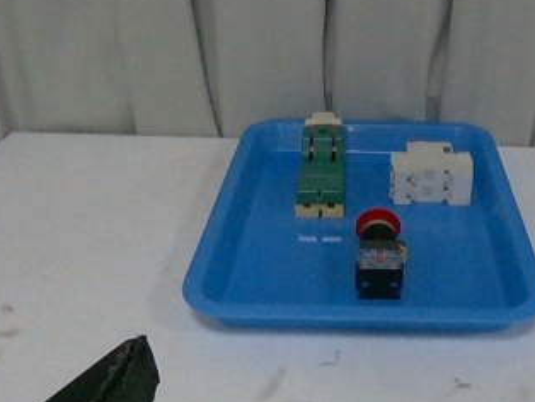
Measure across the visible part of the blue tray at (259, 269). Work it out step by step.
True size ≈ 25.8 cm
Edge pixels: (210, 219), (526, 229)
Size in the image = √((526 - 210)² + (229 - 219)²) = 316 px
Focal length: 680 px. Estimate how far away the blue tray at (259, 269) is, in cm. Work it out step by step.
Distance from the camera = focal length × true size / size in the image = 680 × 25.8 / 316 = 55.5 cm
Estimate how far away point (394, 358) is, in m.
0.47
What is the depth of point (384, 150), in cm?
73.0
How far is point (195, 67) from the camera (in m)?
0.70
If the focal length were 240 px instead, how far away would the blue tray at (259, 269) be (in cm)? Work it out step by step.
Distance from the camera = focal length × true size / size in the image = 240 × 25.8 / 316 = 19.6 cm
